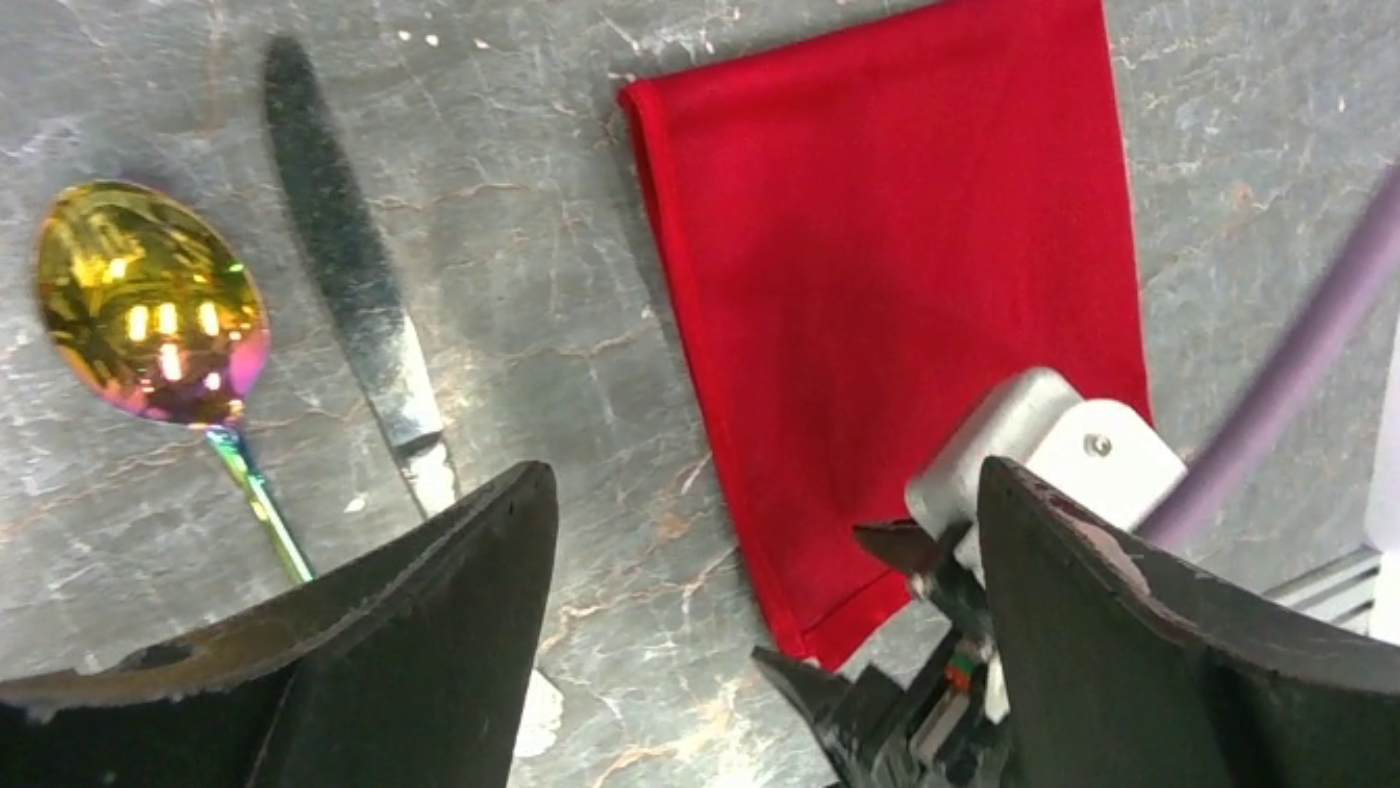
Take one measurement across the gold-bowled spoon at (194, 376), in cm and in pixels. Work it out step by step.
True size ≈ 3.6 cm
Edges: (151, 420), (266, 305)
Apparent size = √((266 − 151)² + (420 − 305)²) = 163 px
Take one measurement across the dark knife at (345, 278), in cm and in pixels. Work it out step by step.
True size ≈ 2.0 cm
Edges: (319, 290), (390, 260)
Apparent size = √((390 − 319)² + (290 − 260)²) = 77 px
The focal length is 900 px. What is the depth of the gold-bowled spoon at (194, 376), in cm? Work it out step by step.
Depth = focal length × true size / apparent size = 900 × 3.6 / 163 = 19.9 cm
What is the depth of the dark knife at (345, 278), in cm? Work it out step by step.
Depth = focal length × true size / apparent size = 900 × 2.0 / 77 = 23.4 cm
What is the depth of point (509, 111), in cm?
26.3
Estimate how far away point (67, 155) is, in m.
0.206
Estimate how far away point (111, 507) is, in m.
0.223
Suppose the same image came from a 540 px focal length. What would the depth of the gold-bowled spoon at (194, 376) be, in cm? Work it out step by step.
Depth = focal length × true size / apparent size = 540 × 3.6 / 163 = 11.9 cm
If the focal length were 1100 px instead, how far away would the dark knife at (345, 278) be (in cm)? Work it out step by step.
Depth = focal length × true size / apparent size = 1100 × 2.0 / 77 = 28.6 cm
